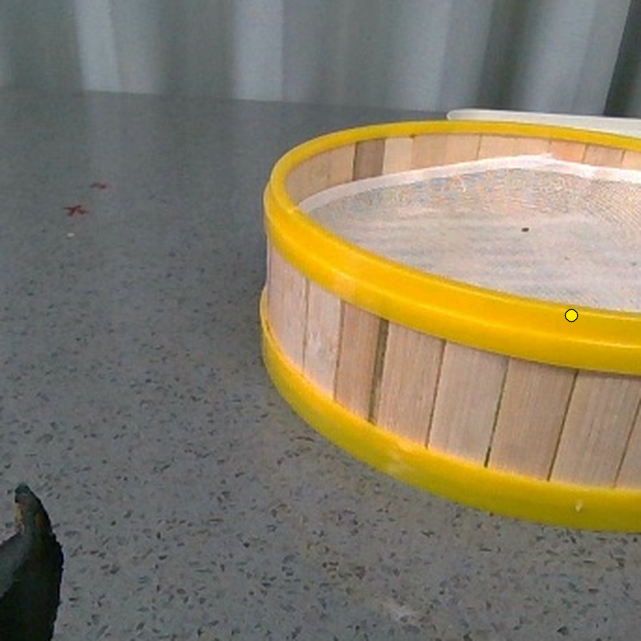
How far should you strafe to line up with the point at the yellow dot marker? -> That's 59 mm to the right.
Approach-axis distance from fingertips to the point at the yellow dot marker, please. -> I'd say 92 mm.
